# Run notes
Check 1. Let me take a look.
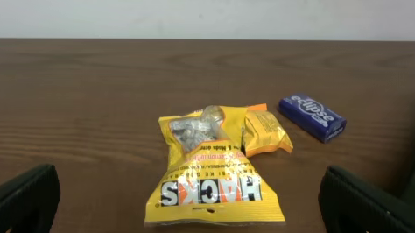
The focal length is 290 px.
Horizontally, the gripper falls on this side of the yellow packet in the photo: left
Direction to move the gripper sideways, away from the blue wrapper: left.
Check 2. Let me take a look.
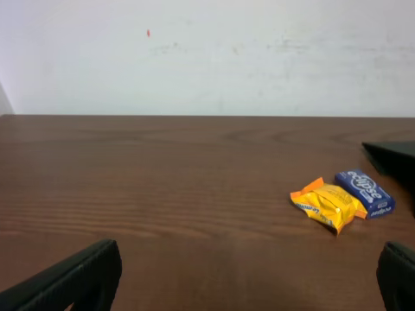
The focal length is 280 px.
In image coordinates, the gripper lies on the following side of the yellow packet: left.
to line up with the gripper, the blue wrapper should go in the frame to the left.
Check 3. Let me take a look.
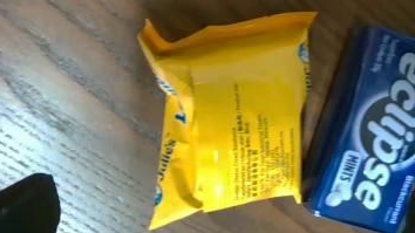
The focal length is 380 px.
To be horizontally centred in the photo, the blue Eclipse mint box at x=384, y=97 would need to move left.
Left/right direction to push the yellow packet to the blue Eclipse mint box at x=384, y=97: right.
